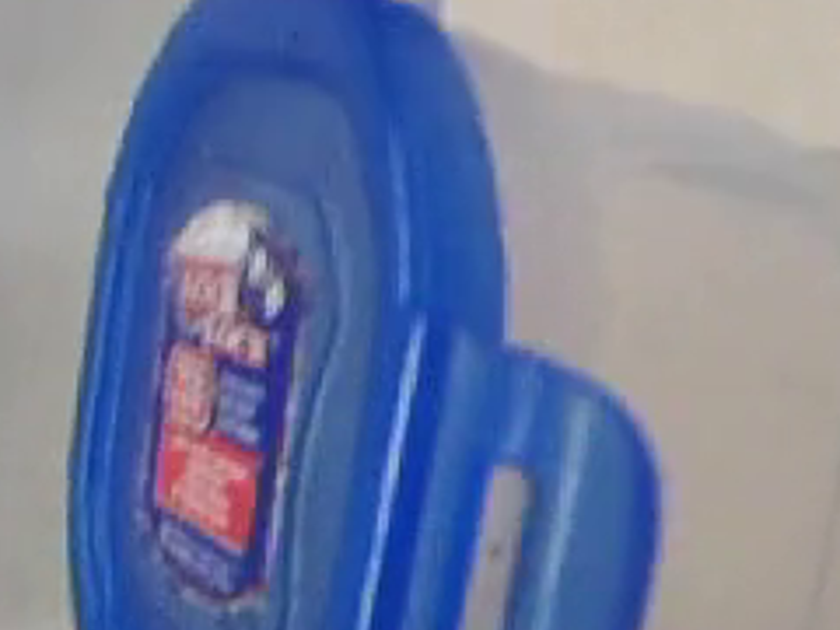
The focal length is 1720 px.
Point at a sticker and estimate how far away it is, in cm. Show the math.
Location: (236, 278)
Edges: (210, 596), (238, 205)
Size in pixels = √((238 − 210)² + (596 − 205)²) = 392 px
Real size ≈ 3.6 cm
Depth = focal length × real size ÷ size in pixels = 1720 × 3.6 ÷ 392 = 15.8 cm
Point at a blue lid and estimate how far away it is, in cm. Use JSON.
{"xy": [306, 411], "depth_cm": 14.1}
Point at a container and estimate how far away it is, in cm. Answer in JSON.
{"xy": [568, 446], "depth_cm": 12.6}
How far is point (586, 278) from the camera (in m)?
0.136
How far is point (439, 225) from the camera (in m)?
0.128
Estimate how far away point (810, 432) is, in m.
0.148
